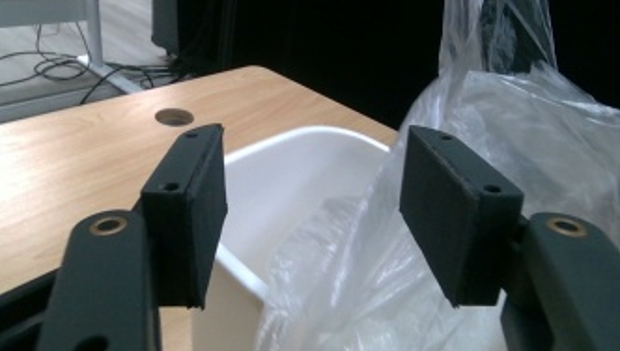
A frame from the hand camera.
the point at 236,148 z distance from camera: 48.8cm
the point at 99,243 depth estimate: 6.7cm
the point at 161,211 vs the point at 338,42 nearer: the point at 161,211
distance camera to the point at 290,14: 159.2cm
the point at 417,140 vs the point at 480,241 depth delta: 2.4cm
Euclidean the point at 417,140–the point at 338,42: 146.1cm
